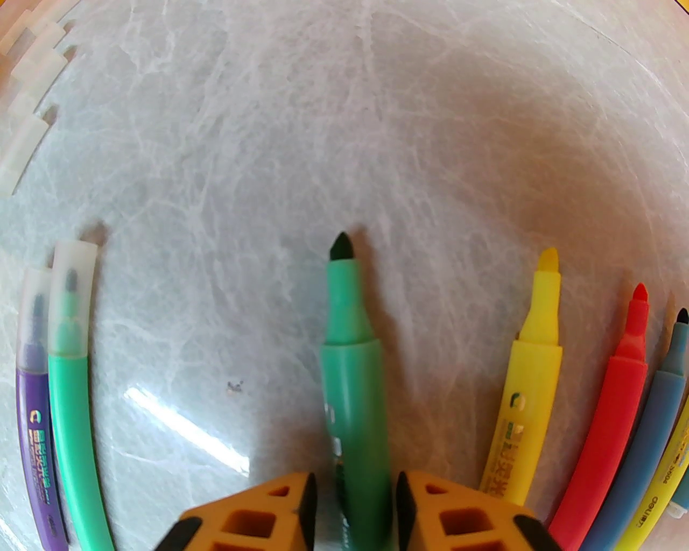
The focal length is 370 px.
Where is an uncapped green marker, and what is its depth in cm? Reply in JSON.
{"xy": [352, 378], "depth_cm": 8.4}
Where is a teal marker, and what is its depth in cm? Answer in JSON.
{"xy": [68, 386], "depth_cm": 8.4}
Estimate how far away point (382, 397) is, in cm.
8.6
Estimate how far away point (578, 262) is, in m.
0.098
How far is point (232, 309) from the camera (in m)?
0.095
